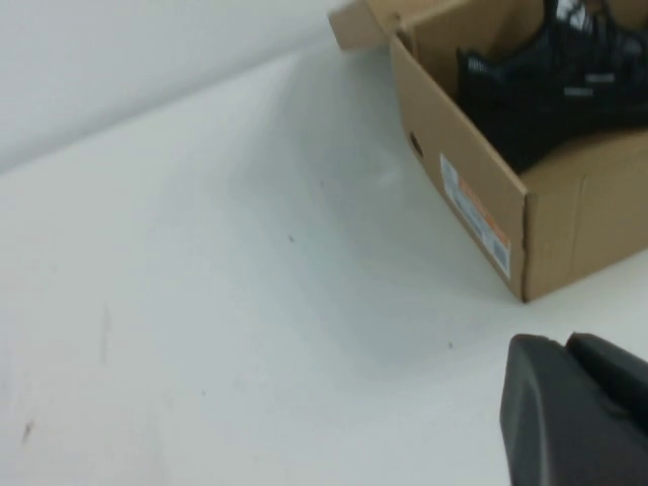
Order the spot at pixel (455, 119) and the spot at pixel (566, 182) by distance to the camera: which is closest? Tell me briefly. The spot at pixel (566, 182), it seems.
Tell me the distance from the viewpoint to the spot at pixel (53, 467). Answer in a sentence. It's roughly 0.507 m from the lens.
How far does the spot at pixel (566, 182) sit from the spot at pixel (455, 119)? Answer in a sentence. They're about 0.103 m apart.
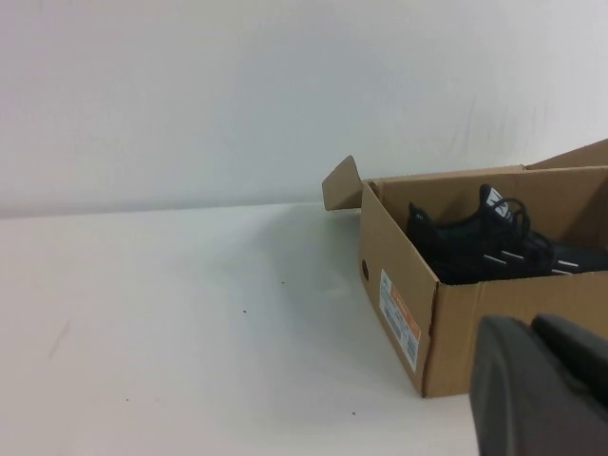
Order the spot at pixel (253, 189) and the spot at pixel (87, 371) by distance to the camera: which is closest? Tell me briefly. The spot at pixel (87, 371), it seems.
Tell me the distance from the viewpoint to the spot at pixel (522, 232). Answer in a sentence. It's roughly 0.635 m from the lens.
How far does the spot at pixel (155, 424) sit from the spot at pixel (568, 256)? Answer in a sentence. They're about 0.471 m apart.
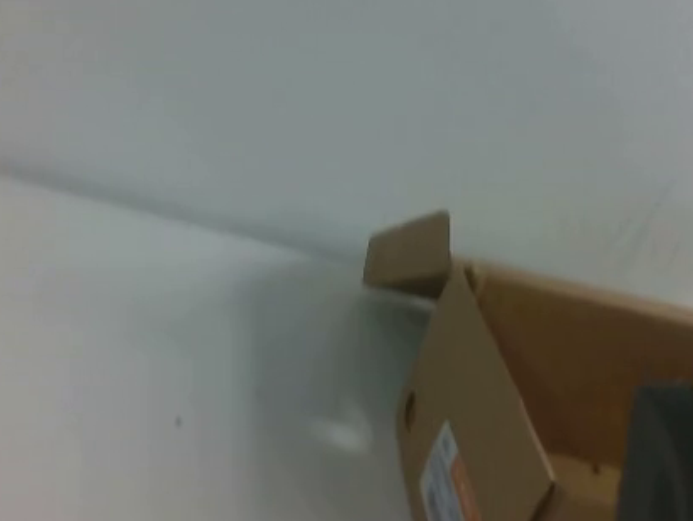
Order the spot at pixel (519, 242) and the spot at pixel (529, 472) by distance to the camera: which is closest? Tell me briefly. The spot at pixel (529, 472), it seems.
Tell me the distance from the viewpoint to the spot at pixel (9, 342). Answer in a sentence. It's roughly 0.638 m from the lens.
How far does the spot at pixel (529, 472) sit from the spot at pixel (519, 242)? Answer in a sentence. They're about 0.448 m apart.
